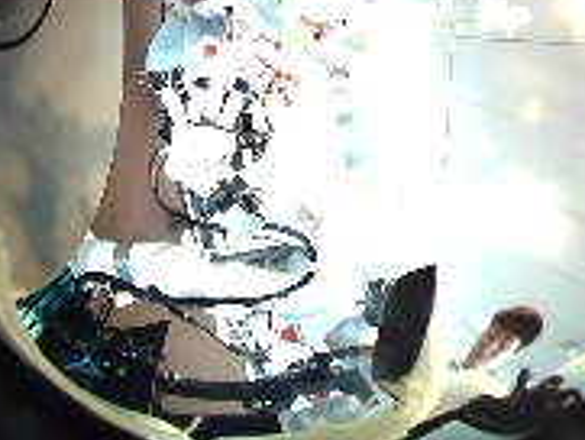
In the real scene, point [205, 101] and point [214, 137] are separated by 2 in, point to point.
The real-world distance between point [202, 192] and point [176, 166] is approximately 2 in.
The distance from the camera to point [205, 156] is 13 in.
